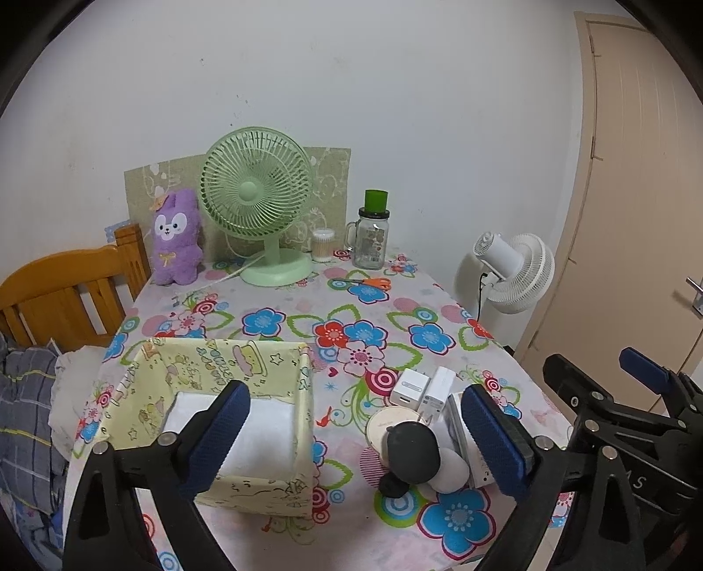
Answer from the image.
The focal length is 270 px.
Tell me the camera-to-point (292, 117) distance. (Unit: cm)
51.7 cm

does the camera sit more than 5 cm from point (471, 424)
Yes

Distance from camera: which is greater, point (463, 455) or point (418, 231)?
Point (418, 231)

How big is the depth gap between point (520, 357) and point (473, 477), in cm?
109.2 cm

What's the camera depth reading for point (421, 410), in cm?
30.5 cm

